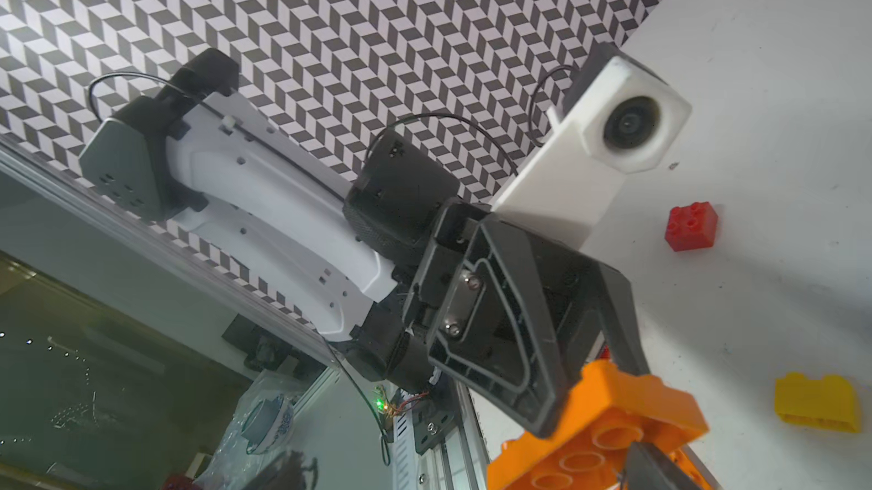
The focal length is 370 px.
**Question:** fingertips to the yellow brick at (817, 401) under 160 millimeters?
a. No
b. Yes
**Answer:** a.

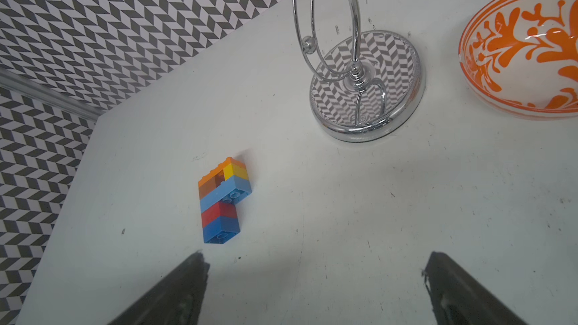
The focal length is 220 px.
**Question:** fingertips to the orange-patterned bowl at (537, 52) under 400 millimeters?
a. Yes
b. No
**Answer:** a.

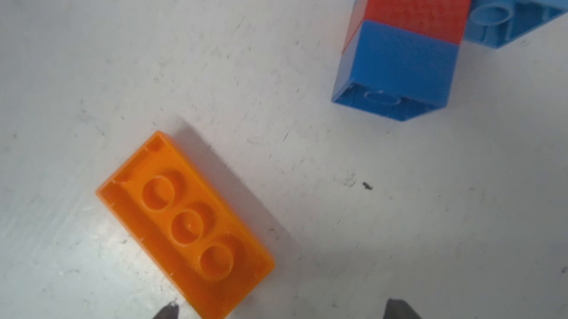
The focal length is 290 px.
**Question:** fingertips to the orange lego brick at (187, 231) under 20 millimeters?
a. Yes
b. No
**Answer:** b.

